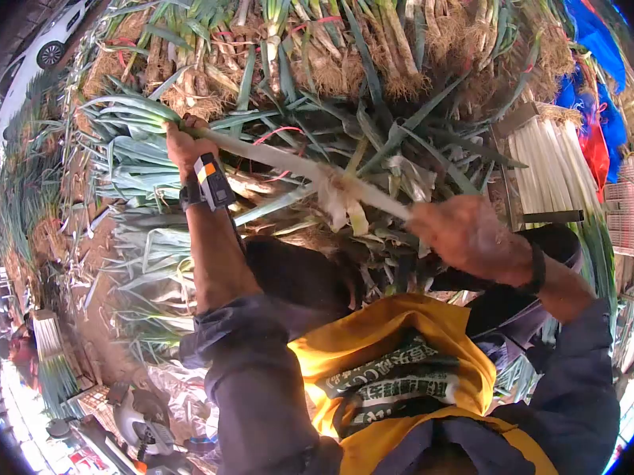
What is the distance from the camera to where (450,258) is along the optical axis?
0.240 m

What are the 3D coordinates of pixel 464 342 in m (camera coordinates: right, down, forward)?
(0.247, 0.177, 0.329)

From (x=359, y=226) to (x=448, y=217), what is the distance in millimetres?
200

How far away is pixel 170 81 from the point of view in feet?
1.612

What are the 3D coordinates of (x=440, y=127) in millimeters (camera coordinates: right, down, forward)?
(436, -387, 723)

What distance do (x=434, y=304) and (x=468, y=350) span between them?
0.381 ft

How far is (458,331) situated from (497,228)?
0.213 m

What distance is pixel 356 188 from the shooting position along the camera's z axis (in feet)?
0.923

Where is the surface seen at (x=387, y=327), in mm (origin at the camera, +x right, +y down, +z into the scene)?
(118, 152, 380)

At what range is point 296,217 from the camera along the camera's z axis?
2.318ft

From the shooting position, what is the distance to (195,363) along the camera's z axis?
0.218m

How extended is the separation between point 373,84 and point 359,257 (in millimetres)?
529

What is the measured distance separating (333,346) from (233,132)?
65.6 cm

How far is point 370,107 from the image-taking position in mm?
635

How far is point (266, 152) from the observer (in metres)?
0.317

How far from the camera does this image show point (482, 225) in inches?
8.33

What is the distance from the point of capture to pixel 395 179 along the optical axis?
1.848ft

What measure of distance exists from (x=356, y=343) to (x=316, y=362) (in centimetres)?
7.4
